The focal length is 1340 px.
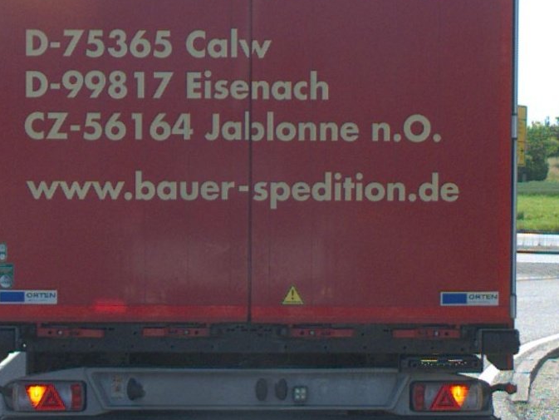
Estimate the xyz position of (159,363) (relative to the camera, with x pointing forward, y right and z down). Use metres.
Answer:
(8.45, -0.76, 0.92)

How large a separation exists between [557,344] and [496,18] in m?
8.20

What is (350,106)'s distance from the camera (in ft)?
21.0

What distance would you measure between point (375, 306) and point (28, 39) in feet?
6.66

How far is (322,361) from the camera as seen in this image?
8539 millimetres

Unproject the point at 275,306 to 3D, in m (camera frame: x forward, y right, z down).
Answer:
(6.29, -0.02, 0.43)

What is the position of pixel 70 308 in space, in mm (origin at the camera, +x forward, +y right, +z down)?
(6241, -979, 436)

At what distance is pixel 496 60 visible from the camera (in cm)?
635

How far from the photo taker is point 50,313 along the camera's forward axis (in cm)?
623

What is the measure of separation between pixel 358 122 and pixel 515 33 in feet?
2.75

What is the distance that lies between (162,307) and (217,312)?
257mm

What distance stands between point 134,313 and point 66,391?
1.82 feet

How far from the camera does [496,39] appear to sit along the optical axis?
20.8 feet

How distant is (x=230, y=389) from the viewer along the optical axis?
258 inches

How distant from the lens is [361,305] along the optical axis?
6.30 metres

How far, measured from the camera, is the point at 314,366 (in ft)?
28.1

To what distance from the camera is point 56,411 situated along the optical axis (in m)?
6.40
